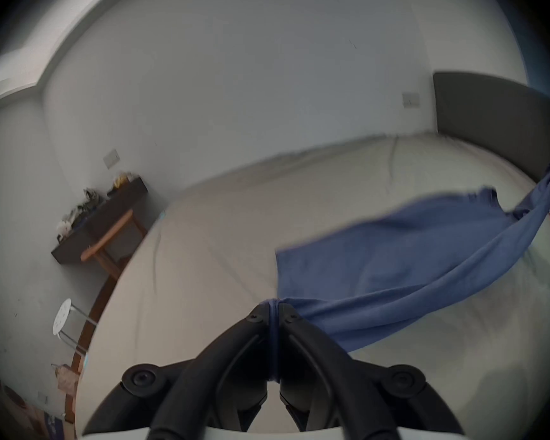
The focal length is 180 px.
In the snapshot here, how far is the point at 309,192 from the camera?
0.621 meters

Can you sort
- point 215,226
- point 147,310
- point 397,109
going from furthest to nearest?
point 397,109 > point 215,226 > point 147,310

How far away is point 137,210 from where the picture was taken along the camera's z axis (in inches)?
48.11

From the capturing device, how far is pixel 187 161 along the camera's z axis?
3.472 ft

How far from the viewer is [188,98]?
0.835 m

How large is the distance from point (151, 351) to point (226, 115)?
1119 millimetres

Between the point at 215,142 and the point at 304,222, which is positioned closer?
the point at 304,222

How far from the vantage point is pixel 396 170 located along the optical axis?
0.589 m

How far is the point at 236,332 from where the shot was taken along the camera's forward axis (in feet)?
0.237

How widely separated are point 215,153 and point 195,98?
37.5cm

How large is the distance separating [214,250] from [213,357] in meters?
0.473

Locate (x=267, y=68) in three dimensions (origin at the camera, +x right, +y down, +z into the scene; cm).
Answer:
(-3.8, -85.2, 78.0)

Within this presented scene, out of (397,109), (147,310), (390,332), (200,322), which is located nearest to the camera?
(390,332)

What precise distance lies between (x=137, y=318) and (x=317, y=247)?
51.4cm

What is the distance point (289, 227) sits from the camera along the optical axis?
49.0cm

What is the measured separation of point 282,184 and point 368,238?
1.490ft

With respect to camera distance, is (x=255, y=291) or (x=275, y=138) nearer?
(x=255, y=291)

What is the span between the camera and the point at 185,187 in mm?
1162

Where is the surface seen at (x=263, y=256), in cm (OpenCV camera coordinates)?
(-2.9, 8.9, 42.7)

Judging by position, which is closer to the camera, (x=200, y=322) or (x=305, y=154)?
(x=200, y=322)

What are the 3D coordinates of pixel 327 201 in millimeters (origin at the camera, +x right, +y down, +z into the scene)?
(163, -60, 545)

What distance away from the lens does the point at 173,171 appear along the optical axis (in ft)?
3.556

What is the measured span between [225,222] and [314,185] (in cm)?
35.1
